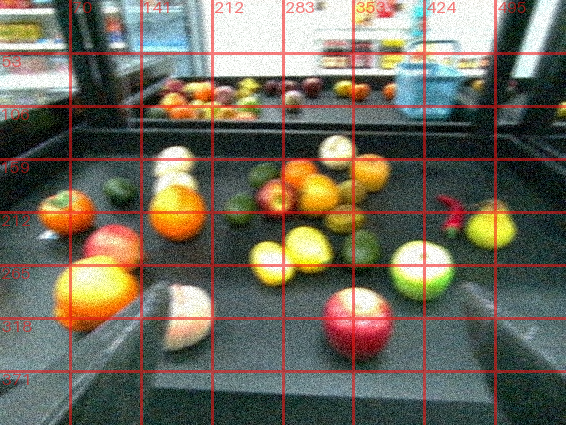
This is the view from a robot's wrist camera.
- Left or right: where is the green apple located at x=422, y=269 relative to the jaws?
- Hmm, right.
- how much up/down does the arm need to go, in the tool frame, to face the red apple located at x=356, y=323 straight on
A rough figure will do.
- Go 24cm down.
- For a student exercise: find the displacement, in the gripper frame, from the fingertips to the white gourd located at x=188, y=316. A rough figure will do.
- Move the gripper 12cm to the left, 25cm down and 23cm forward.
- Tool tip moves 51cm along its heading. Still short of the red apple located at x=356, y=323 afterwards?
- nope
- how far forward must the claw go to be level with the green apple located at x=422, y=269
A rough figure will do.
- 32cm forward.
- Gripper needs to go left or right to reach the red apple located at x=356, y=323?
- Right, that's it.
